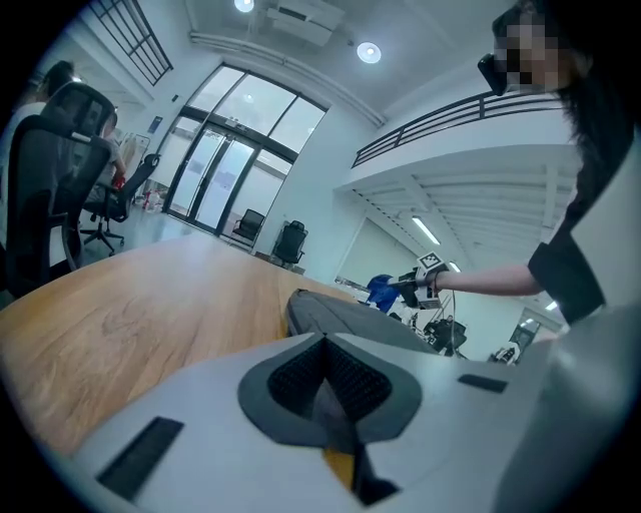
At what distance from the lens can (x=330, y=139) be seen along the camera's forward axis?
3385mm

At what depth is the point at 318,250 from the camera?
3989 mm

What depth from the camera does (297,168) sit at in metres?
3.341

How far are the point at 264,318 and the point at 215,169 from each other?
4222 millimetres

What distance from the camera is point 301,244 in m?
3.516

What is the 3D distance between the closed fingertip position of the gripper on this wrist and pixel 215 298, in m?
0.359

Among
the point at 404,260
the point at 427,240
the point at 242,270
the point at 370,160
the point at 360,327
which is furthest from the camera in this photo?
the point at 404,260

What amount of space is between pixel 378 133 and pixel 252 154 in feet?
11.221

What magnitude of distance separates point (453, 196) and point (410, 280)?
258.8cm

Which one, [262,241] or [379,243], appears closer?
[262,241]

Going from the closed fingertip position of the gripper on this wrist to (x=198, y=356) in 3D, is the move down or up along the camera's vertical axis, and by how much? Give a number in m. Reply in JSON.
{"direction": "down", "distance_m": 0.103}

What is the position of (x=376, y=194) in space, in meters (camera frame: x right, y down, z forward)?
(1.318, -1.544, 3.461)

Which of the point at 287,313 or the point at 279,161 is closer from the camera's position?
the point at 287,313

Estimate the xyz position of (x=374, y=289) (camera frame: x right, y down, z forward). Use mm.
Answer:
(189, 116, 533)

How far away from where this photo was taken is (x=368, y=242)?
4.486 meters

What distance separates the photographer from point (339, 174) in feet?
12.079

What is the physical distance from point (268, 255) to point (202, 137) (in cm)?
352.5

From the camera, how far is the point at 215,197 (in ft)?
10.219

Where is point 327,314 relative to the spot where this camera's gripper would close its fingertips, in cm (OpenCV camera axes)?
(0.1, 5.7, 17.5)

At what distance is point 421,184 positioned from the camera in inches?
84.98

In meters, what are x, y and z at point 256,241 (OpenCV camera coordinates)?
(-1.559, -0.369, 3.422)

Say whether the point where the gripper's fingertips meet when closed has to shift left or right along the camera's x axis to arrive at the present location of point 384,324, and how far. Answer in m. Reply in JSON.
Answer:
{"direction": "right", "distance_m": 0.114}

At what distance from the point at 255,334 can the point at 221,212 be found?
3969 mm

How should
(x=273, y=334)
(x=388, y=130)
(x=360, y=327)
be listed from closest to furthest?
(x=360, y=327)
(x=273, y=334)
(x=388, y=130)

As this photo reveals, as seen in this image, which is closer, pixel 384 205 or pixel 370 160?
pixel 370 160

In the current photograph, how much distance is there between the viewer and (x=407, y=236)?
15.942 ft

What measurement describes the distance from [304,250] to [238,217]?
1.871m
